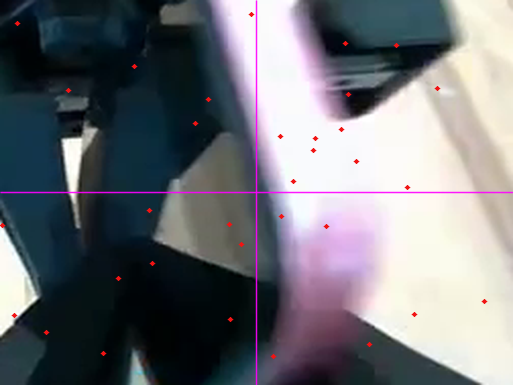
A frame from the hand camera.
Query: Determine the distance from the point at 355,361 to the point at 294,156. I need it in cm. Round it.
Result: 2
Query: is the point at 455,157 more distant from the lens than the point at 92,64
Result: yes
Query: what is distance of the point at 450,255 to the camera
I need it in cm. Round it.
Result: 30
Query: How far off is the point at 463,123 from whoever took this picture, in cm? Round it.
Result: 35
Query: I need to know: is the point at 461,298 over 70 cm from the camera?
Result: no
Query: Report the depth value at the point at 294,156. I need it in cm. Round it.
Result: 6
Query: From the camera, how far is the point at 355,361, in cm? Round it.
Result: 7
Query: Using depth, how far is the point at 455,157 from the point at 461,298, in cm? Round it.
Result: 7
